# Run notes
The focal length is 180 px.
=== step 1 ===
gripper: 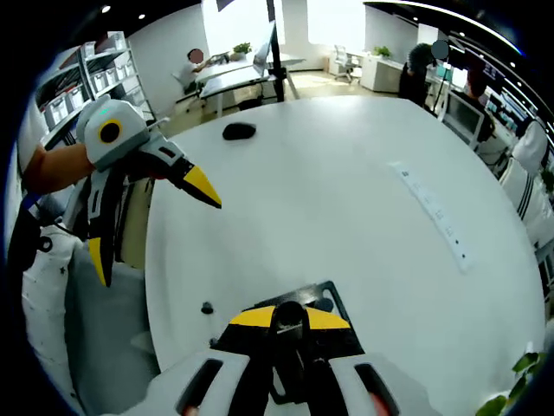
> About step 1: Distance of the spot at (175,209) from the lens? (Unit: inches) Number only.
13.4
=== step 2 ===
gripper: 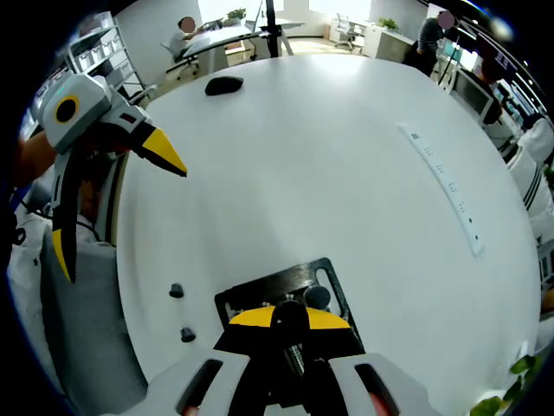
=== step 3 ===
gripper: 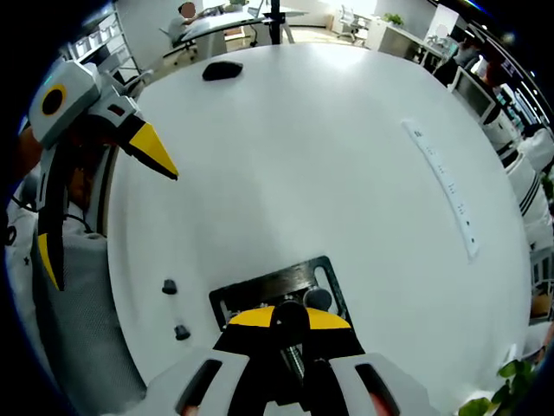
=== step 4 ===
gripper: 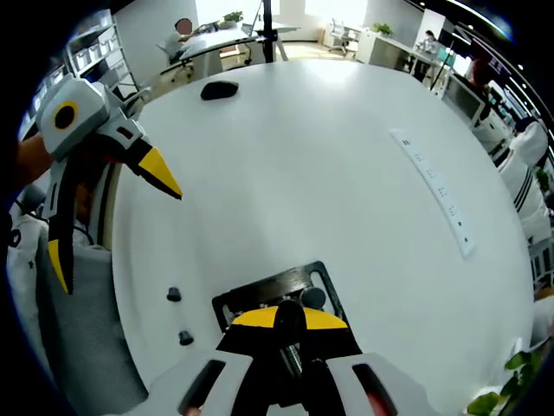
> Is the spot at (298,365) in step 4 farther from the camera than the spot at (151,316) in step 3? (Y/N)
N
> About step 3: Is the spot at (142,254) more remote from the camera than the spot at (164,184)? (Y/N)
N
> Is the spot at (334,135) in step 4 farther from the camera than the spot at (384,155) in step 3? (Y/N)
Y
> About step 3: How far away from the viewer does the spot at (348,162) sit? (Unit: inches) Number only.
9.3
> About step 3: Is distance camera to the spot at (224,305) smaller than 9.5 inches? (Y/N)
Y
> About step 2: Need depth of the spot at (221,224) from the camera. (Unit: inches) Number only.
8.7
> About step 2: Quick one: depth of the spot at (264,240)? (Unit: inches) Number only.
8.4
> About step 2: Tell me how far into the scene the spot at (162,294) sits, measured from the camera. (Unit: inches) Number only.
7.4
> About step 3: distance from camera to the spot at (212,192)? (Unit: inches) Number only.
8.6
